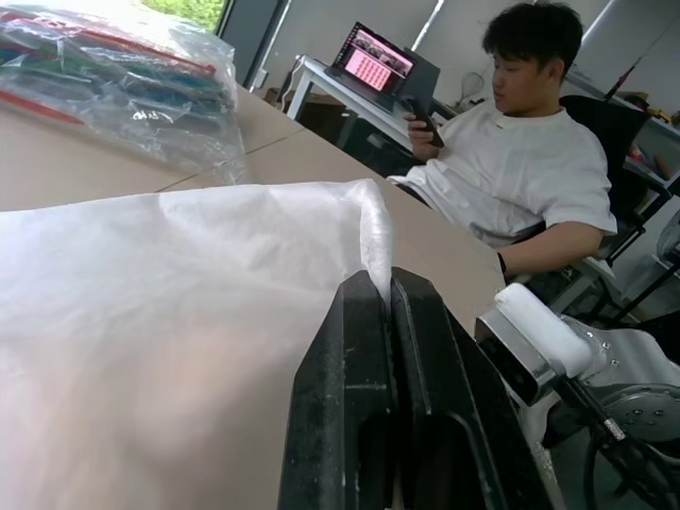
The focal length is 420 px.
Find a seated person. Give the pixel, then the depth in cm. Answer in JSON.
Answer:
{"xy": [509, 159], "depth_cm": 106.8}

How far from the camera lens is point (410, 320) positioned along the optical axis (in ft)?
0.230

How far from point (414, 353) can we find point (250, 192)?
0.082m

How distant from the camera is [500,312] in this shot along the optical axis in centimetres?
20.9

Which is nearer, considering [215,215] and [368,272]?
[368,272]

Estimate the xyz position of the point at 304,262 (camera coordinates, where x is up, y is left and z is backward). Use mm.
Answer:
(-1, 10, -116)

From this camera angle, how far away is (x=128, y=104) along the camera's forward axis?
0.373m

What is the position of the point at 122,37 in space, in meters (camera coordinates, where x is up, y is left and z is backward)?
(0.223, 0.220, -0.418)

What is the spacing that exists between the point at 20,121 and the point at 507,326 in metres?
0.375

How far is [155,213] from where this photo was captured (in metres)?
0.120

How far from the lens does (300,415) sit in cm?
6.0

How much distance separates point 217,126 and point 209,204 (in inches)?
14.04

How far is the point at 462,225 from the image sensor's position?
1081 millimetres

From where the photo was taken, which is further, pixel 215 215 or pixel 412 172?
pixel 412 172

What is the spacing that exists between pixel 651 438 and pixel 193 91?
0.493 m

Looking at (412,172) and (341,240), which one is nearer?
(341,240)

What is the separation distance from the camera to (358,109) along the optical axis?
1.505 m

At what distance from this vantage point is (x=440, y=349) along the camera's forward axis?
0.213ft

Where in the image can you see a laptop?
(383, 64)
